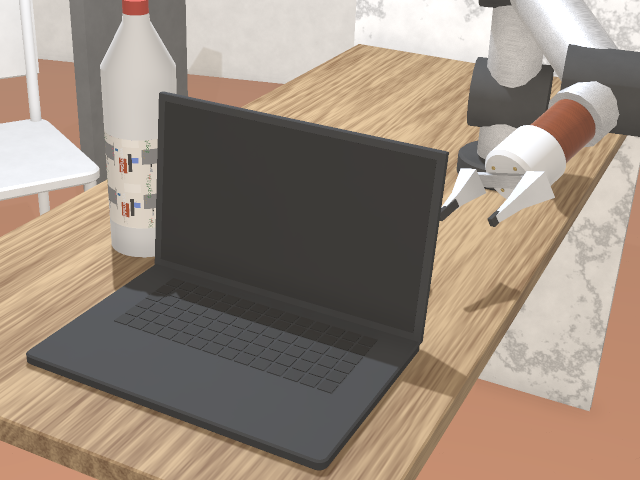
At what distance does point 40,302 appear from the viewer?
1.09 m

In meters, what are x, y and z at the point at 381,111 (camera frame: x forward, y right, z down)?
(1.735, 0.111, -0.232)

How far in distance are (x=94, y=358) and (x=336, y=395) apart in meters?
0.25

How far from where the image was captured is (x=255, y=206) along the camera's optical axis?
42.14 inches

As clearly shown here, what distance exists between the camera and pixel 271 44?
14.228 feet

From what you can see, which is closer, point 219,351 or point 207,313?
point 219,351

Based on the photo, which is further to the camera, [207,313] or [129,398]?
[207,313]

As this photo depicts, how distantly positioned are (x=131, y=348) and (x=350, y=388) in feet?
0.76

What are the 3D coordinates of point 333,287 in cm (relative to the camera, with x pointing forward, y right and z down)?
(105.5, 1.5, 5.2)

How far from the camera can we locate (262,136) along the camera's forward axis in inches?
40.93

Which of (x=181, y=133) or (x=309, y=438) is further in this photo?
(x=181, y=133)

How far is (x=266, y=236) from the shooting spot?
1.07 metres

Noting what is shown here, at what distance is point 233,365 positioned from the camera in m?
0.97

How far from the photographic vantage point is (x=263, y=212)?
1068 millimetres

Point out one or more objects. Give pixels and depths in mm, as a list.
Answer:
- bottle (134, 126): 1122 mm

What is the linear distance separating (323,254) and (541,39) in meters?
0.44

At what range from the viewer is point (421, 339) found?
1027 mm

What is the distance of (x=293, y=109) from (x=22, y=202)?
5.591 ft
